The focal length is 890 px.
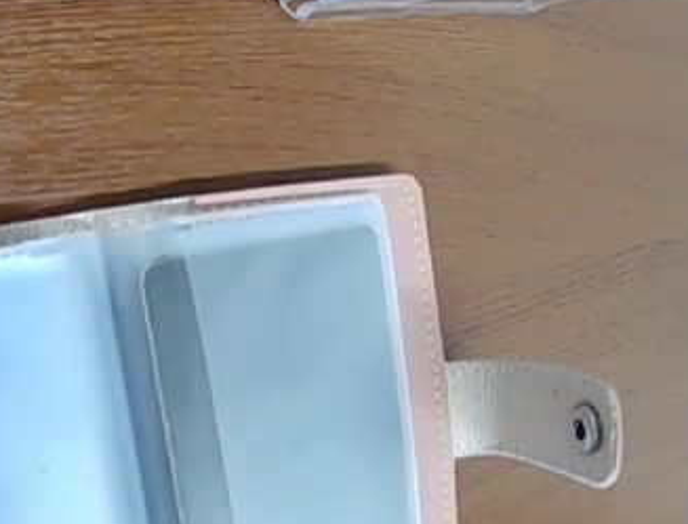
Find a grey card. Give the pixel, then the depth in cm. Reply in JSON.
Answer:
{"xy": [297, 457], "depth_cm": 14.9}

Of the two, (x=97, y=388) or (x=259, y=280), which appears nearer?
(x=97, y=388)

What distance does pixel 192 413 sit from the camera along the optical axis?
134 mm

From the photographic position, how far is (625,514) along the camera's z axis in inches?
10.03

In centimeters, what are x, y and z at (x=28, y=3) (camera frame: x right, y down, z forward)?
(-4.7, -4.2, 12.9)

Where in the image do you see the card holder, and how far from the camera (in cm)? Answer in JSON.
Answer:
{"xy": [1, 487], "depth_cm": 11.1}

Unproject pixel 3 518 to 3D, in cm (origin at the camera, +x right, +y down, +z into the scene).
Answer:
(-4.6, 3.5, 11.1)

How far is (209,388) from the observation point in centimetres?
13.7

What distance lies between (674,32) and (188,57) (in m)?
0.220

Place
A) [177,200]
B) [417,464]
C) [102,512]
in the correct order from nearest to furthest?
1. [102,512]
2. [177,200]
3. [417,464]

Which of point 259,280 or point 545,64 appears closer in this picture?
point 259,280

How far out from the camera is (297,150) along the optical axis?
0.166 meters

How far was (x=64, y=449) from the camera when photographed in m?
0.118

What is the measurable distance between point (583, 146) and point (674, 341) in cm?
8.1

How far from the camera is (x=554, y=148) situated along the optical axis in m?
0.231

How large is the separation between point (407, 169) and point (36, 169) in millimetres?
84

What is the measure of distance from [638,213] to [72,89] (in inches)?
7.41

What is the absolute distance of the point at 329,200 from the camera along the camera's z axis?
0.162 meters

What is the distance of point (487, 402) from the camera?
0.605ft
